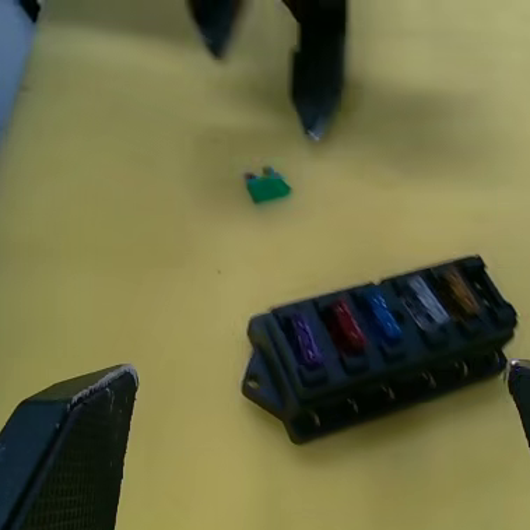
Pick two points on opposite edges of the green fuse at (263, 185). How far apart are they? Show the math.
True size ≈ 1.7 cm
Edge pixels: (249, 191), (283, 179)
Size in pixels = √((283 − 249)² + (191 − 179)²) = 36 px
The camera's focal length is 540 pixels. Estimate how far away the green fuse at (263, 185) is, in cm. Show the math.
Distance from the camera = focal length × true size ÷ size in pixels = 540 × 1.7 ÷ 36 = 25.5 cm
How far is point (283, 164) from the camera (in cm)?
25.7
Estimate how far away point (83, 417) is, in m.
0.075
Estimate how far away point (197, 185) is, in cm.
24.6
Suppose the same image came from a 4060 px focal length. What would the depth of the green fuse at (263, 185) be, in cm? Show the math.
Distance from the camera = focal length × true size ÷ size in pixels = 4060 × 1.7 ÷ 36 = 191.7 cm
